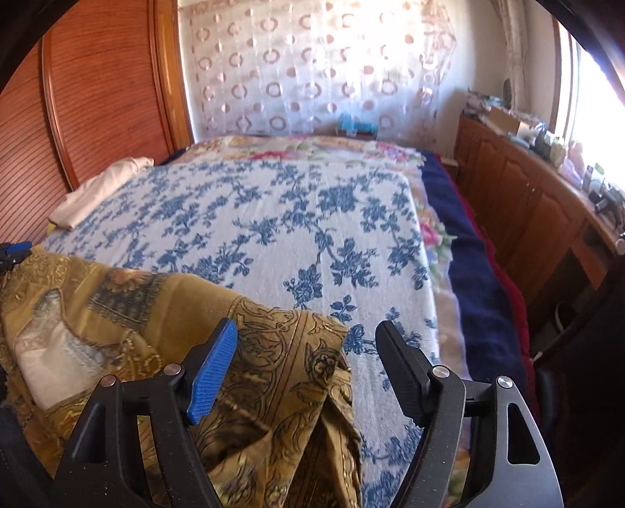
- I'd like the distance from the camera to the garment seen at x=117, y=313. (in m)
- Estimated at 0.149 metres.
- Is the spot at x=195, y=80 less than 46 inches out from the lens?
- no
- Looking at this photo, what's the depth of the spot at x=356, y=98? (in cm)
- 157.6 centimetres or so.
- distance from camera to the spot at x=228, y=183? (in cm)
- Around 32.2 centimetres.
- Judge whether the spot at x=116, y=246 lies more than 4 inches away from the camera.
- yes
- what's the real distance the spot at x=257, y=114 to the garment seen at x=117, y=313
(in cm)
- Around 211.0 centimetres.
